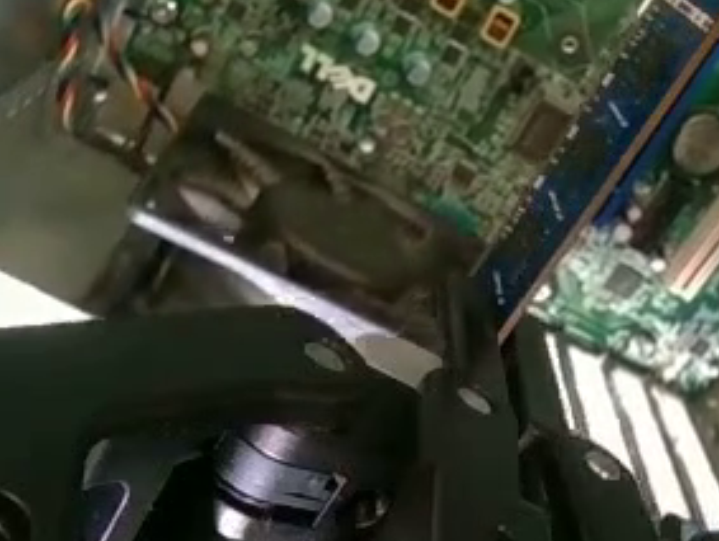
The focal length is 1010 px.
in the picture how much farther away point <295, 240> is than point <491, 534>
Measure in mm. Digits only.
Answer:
154
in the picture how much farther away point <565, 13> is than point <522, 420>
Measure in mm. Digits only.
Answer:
199
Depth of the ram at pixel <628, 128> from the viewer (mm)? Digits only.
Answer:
144
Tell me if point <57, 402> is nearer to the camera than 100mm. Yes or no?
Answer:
yes
